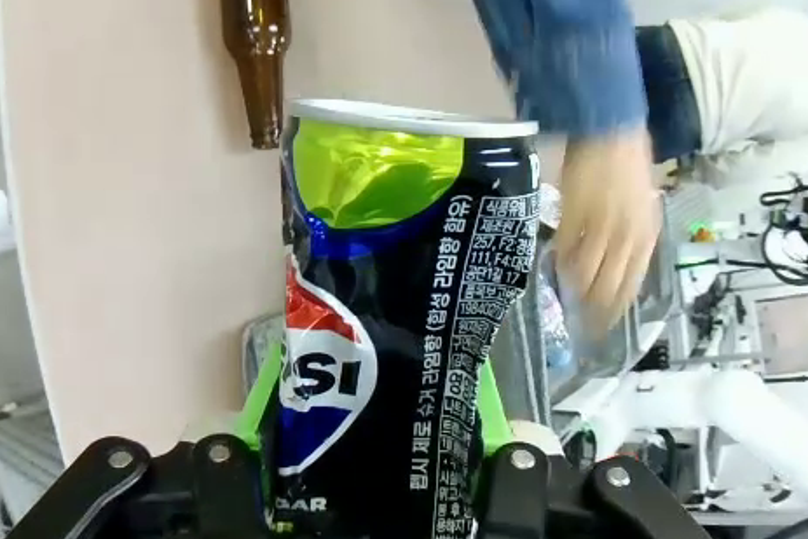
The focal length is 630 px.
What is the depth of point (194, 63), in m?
0.49
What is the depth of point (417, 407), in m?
0.12
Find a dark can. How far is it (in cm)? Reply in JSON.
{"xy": [409, 306], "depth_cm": 11.1}
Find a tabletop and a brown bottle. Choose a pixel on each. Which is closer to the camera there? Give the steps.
Tabletop: at (117, 182), depth ~ 42.5 cm
Brown bottle: at (253, 18), depth ~ 48.2 cm
Depths: 42.5 < 48.2
Closer to the camera: tabletop
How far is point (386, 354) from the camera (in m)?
0.11
